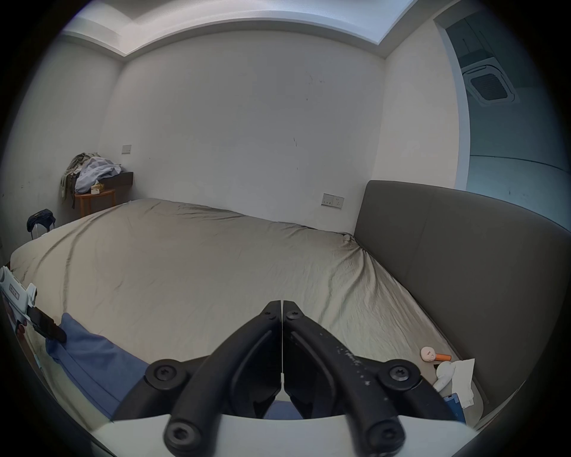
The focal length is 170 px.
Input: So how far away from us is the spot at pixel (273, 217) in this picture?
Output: 136.0 centimeters
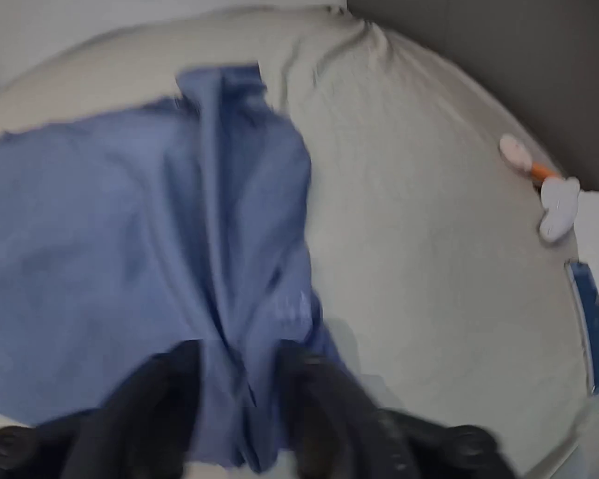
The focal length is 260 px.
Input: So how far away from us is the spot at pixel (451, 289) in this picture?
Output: 19.9 centimeters
